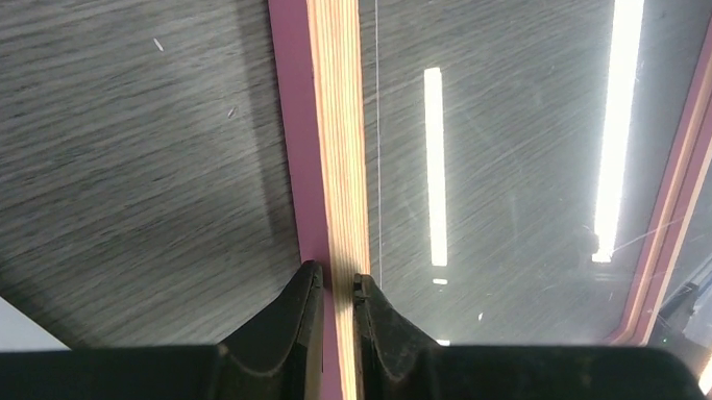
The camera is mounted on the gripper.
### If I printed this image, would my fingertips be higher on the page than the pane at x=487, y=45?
No.

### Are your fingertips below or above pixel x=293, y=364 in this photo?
The fingertips appear above pixel x=293, y=364 in the photo.

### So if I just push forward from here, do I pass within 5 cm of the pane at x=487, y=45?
no

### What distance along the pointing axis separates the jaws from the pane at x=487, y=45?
Close to 0.09 m.

